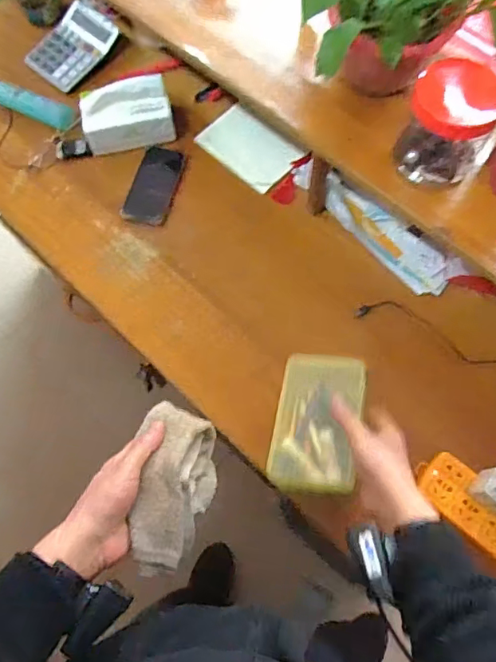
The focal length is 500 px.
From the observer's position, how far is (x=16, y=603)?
1.379 ft

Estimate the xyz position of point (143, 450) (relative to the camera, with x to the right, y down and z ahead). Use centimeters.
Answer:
(-11.3, 13.0, 54.2)

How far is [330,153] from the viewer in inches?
28.07

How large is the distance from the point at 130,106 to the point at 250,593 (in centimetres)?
128.1

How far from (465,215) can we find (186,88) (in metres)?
0.60

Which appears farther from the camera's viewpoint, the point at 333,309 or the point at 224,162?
the point at 224,162

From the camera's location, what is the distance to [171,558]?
52.1 cm

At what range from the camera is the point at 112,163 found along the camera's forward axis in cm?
91.6

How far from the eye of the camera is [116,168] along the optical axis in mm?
913

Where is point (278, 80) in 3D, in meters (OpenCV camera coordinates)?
(0.045, -0.365, 0.726)

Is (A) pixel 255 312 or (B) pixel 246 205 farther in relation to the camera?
(B) pixel 246 205

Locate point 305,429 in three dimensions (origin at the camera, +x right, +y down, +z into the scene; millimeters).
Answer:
(80, 139, 701)

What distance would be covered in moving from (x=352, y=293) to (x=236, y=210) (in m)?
0.26

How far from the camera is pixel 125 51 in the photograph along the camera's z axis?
1005 mm

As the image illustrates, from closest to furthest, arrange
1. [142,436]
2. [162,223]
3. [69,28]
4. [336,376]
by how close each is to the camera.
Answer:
[142,436] → [336,376] → [162,223] → [69,28]

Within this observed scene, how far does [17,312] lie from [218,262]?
1409 millimetres

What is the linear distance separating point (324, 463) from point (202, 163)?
58.4cm

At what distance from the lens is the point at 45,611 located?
0.44m

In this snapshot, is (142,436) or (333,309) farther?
(333,309)

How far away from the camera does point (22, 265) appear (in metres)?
2.03

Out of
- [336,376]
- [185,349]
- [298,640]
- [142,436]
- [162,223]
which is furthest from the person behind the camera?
[162,223]

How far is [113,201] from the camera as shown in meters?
0.90

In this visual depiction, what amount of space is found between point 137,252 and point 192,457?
43.4cm
